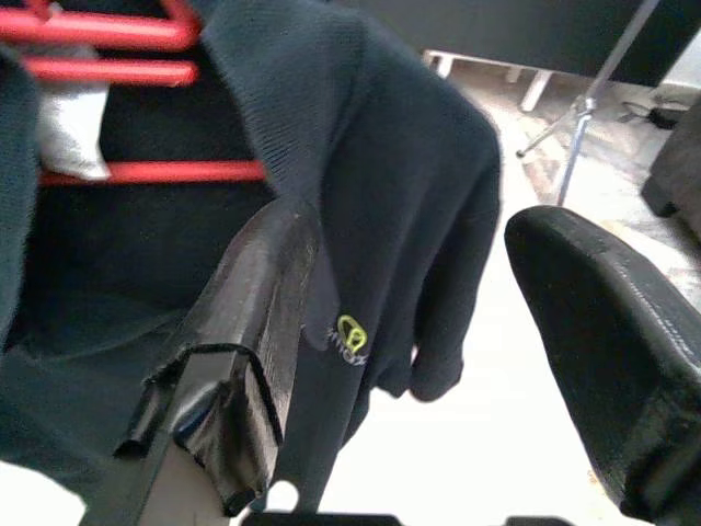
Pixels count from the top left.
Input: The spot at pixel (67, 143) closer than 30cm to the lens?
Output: Yes.
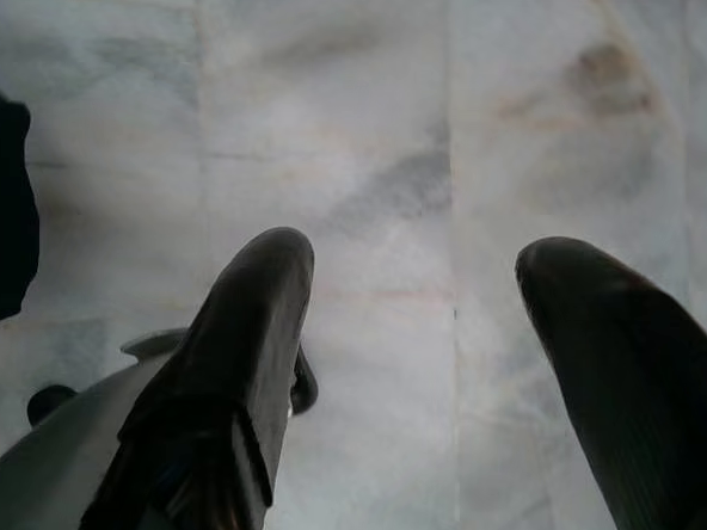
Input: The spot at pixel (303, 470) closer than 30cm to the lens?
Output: No.
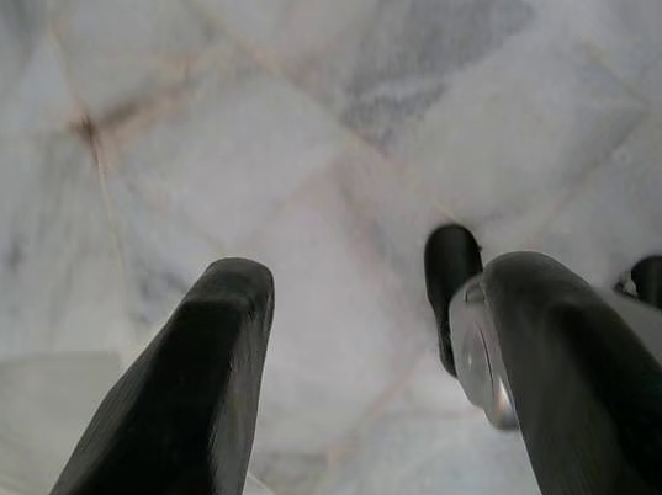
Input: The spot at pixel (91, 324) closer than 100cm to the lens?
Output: Yes.
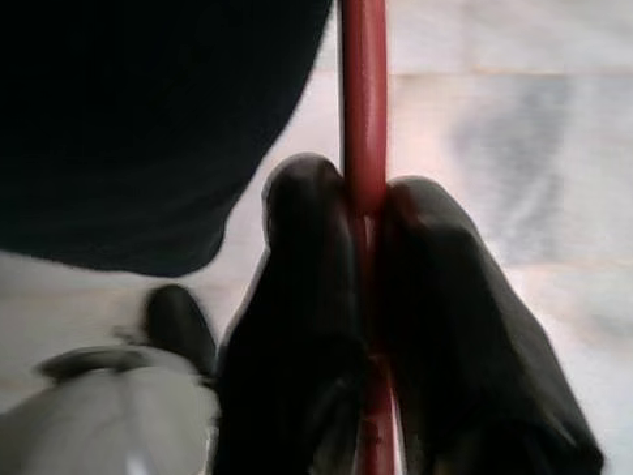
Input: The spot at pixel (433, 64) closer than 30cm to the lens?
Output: No.
